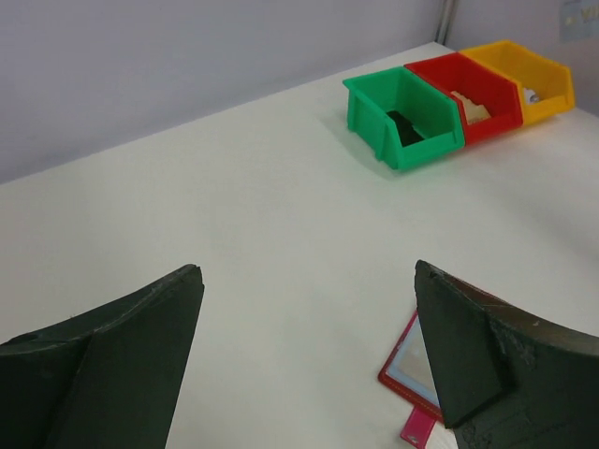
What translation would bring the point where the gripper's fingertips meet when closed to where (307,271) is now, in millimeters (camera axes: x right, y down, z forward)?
(3, 37, 291)

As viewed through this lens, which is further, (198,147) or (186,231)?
(198,147)

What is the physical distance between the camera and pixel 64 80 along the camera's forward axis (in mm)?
544

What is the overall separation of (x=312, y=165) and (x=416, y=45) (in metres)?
0.547

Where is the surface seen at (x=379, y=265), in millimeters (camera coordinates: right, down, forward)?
(91, 49, 445)

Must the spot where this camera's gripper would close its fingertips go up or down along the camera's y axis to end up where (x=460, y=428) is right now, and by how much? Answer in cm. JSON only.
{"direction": "down", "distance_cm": 3.9}

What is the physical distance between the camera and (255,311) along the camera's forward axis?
1.331 ft

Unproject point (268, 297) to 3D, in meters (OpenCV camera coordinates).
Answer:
(-0.041, 0.083, 0.417)

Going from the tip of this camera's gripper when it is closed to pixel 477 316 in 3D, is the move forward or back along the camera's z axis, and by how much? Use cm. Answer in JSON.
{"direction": "back", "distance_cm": 5.7}

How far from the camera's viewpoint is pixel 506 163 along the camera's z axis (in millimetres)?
569

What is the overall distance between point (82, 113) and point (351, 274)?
501mm

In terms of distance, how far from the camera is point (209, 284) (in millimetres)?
431

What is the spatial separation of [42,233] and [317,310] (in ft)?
1.283

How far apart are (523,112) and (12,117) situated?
2.597ft

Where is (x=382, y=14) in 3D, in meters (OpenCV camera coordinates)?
(0.169, -0.458, 0.788)

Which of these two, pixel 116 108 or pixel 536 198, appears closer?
pixel 536 198

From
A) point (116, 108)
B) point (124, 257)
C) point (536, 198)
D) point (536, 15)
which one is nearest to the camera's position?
point (124, 257)

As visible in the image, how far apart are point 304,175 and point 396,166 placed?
0.139 m

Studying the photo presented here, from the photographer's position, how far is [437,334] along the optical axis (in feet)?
0.397

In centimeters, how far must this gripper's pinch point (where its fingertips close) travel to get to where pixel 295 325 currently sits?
26.1

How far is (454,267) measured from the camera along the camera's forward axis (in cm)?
44.0

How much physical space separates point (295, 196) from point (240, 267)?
13.9 cm

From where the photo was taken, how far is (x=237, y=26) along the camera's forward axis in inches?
24.99

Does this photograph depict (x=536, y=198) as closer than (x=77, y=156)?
Yes

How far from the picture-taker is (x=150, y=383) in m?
0.101

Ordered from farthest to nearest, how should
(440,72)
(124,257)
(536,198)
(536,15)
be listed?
(536,15) > (440,72) > (536,198) > (124,257)

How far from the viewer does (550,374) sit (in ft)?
0.210
